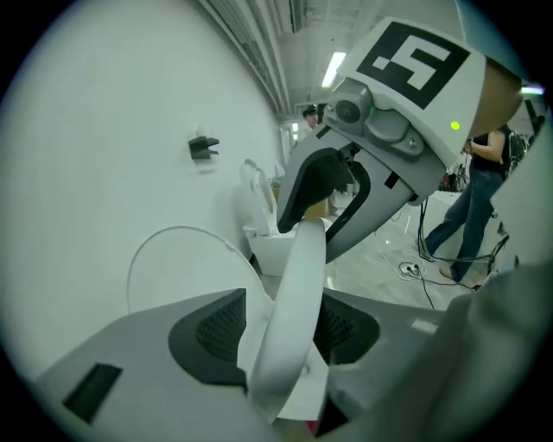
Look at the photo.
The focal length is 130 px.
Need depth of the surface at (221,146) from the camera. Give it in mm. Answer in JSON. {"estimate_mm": 839}
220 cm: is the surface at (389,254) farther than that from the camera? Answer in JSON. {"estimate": false}
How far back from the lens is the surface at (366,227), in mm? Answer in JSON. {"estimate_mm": 100}
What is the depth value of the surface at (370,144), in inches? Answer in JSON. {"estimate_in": 3.7}
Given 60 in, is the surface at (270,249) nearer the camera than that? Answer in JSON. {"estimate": true}
